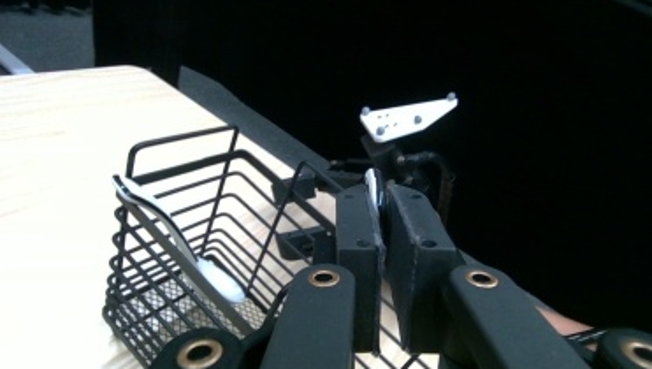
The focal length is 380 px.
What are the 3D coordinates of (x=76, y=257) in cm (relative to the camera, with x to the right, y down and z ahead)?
(-18.2, 5.4, 28.5)

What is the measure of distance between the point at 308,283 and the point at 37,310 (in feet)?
0.855

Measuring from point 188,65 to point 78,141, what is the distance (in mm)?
1407

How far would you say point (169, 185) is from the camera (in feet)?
1.242

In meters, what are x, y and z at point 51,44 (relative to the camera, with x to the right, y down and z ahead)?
(-1.276, -0.652, 1.846)

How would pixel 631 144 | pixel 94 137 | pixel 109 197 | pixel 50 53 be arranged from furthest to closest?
1. pixel 50 53
2. pixel 631 144
3. pixel 94 137
4. pixel 109 197

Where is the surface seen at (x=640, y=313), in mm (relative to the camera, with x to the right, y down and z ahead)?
(900, 369, 1031)

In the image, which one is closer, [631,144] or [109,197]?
[109,197]

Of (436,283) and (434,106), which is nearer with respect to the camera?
(436,283)

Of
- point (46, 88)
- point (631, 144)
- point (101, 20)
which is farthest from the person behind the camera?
point (101, 20)

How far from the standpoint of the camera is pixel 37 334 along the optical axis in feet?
0.776

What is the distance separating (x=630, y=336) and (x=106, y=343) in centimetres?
27.6

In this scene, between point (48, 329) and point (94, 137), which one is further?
point (94, 137)

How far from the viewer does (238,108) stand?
1714mm

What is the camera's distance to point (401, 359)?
0.304 metres

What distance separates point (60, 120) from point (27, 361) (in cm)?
26.4

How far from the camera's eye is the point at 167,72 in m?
1.541

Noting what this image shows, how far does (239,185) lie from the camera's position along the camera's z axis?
0.416m

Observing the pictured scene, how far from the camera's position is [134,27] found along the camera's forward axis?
138.2 centimetres

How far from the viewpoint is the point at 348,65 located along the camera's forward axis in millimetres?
1275

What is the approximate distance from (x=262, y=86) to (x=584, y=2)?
107.0 cm

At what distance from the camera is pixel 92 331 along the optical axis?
9.75 inches

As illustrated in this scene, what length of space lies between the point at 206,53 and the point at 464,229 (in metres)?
1.234
